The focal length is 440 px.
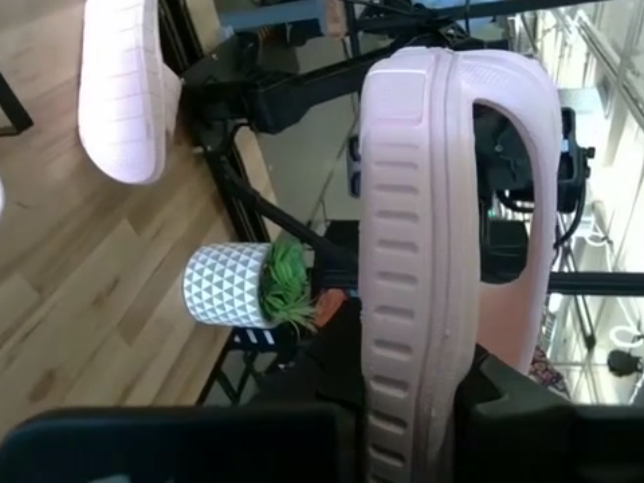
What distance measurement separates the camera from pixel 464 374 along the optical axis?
65 millimetres

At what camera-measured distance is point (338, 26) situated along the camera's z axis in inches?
61.40

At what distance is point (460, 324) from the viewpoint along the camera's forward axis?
0.07m

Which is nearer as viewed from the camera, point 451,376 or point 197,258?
point 451,376

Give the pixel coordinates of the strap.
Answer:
(538, 128)

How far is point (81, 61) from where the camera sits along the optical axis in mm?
496

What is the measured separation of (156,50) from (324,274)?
476 millimetres

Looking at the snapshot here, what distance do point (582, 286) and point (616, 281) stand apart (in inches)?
2.11

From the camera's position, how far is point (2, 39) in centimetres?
41.6

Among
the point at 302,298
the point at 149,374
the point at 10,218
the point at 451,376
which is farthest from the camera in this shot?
the point at 302,298

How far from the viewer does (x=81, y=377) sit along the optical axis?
49.7 centimetres

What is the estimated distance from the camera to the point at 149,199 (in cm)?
60.2

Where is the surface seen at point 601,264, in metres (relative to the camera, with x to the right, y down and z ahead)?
(3.138, 0.264, 4.649)

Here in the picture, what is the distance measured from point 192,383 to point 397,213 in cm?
69.8

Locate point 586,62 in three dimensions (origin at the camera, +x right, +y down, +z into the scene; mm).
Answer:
(3269, -2212, 5135)

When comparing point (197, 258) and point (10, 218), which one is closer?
point (10, 218)

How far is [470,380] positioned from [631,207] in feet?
16.74

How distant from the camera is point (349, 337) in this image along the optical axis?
0.08 m
